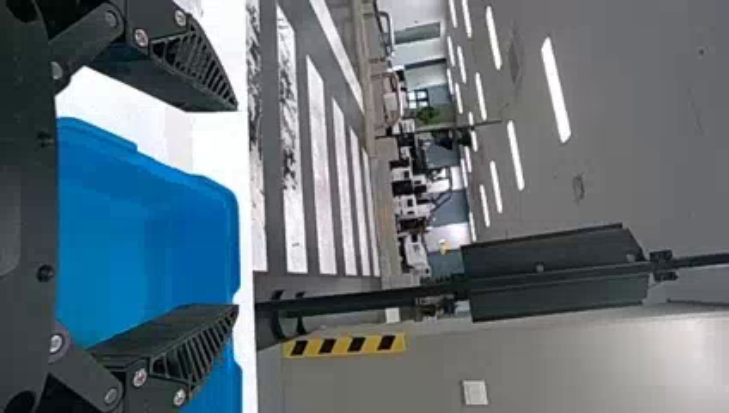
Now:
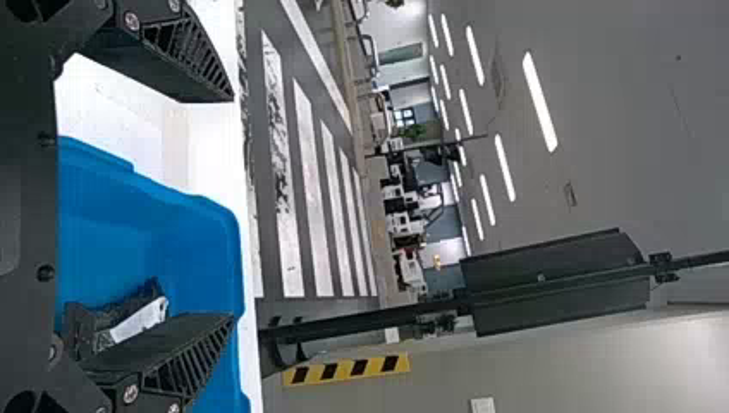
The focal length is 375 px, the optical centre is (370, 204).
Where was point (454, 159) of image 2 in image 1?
[466, 143]
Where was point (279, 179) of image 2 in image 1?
[287, 156]
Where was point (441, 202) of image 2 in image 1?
[449, 186]
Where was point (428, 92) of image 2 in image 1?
[444, 74]
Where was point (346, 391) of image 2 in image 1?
[343, 365]
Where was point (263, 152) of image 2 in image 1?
[273, 127]
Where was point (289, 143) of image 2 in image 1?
[299, 121]
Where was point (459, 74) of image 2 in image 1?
[476, 57]
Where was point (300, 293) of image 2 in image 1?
[303, 269]
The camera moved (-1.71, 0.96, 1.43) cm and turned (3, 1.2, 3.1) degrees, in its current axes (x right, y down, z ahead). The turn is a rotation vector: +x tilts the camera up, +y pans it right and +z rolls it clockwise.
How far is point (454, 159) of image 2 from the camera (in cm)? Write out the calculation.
Same point in image 1: (466, 143)
Lens distortion: small
Without the rotation = (466, 143) rotated by (-3, -1.2, -3.1) degrees = (454, 158)
Disparity in y = 158 - 159 = -1 px, too small to triangulate
Depth: about 731.1 cm
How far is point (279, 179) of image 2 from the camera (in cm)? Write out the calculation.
Same point in image 1: (287, 156)
Lens distortion: small
Without the rotation = (287, 156) rotated by (-3, -1.2, -3.1) degrees = (277, 180)
Disparity in x = 277 - 279 = -2 px, too small to triangulate
Depth: about 293.4 cm
